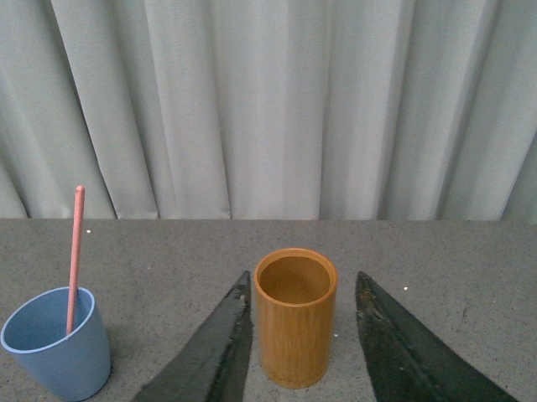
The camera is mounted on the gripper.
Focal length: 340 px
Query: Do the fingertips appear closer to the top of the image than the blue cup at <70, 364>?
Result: yes
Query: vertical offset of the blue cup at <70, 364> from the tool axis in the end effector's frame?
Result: 21.7 cm down
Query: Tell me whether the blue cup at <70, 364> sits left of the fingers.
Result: yes
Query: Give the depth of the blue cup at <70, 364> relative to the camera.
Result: 31.1 cm
